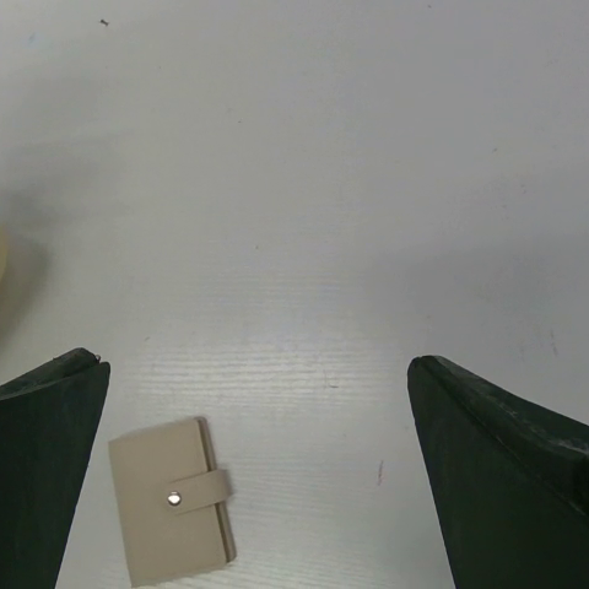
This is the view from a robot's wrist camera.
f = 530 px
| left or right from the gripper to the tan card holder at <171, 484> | left |
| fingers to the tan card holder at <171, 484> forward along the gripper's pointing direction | 2 inches |
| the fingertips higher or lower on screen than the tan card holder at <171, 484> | higher |
